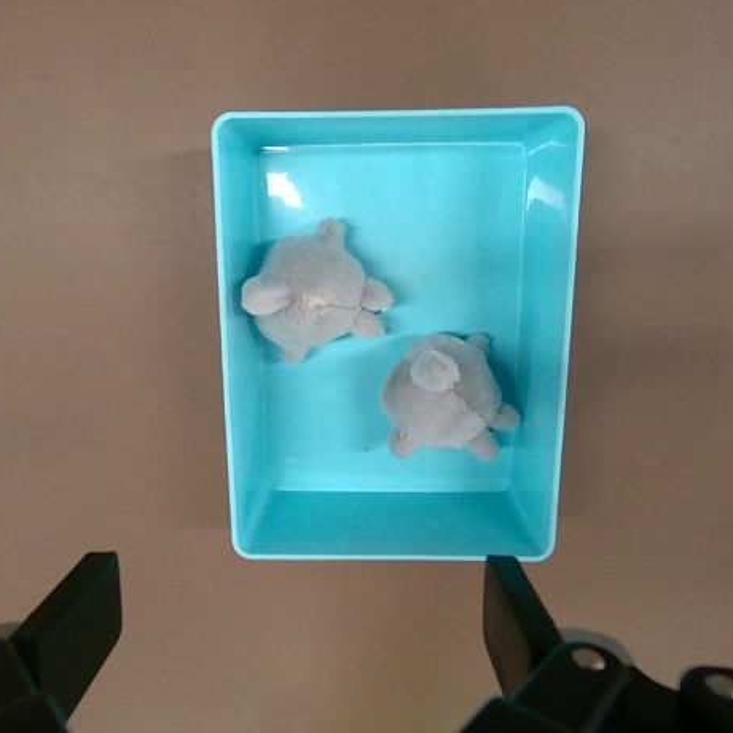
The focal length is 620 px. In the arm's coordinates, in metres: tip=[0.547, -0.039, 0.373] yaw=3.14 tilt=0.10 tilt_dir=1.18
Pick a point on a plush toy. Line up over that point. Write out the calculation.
Plush toy: pixel (309, 295)
Where the gripper would land: (345, 351)
Offset right in the image: about -0.022 m
Offset up in the image: about 0.055 m
Image right, in the arm's axes = (cos(yaw), sin(yaw)) = (cos(3.14), sin(3.14)) = (-1.000, 0.002)
Image up, in the arm's axes = (-sin(yaw), cos(yaw)) = (-0.002, -1.000)
Move = offset right * image right + offset up * image up = -0.022 * (-1.000, 0.002) + 0.055 * (-0.002, -1.000) = (0.022, -0.055) m
Goal = tip + move = (0.547, -0.039) + (0.022, -0.055) = (0.569, -0.094) m
Length of the move = sqrt(0.022^2 + (-0.055)^2) = 0.059 m
Lined up before moving (within 0.02 m)? 0.059 >= 0.02, so no
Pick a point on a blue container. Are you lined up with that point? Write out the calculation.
Blue container: pixel (454, 203)
Where the gripper would land: (345, 351)
Offset right in the image: about 0.093 m
Offset up in the image: about 0.122 m
Image right, in the arm's axes = (cos(yaw), sin(yaw)) = (cos(3.14), sin(3.14)) = (-1.000, 0.002)
Image up, in the arm's axes = (-sin(yaw), cos(yaw)) = (-0.002, -1.000)
Move = offset right * image right + offset up * image up = 0.093 * (-1.000, 0.002) + 0.122 * (-0.002, -1.000) = (-0.093, -0.122) m
Goal = tip + move = (0.547, -0.039) + (-0.093, -0.122) = (0.454, -0.161) m
Length of the move = sqrt((-0.093)^2 + (-0.122)^2) = 0.153 m
Lined up (within 0.02 m)? 0.153 >= 0.02, so no
